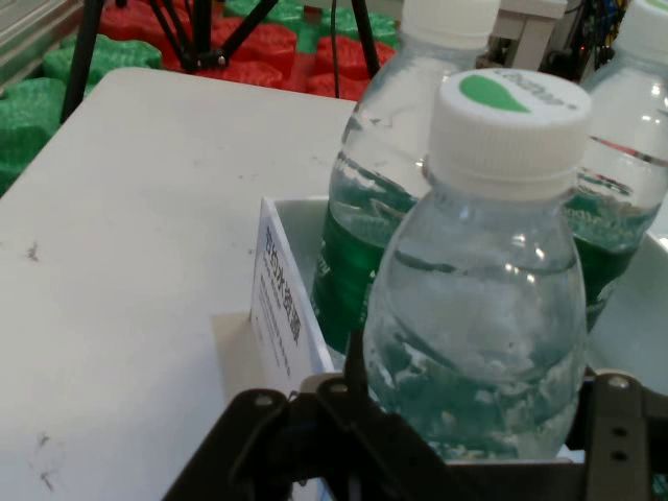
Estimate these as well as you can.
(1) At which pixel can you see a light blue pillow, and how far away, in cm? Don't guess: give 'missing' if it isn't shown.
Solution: missing
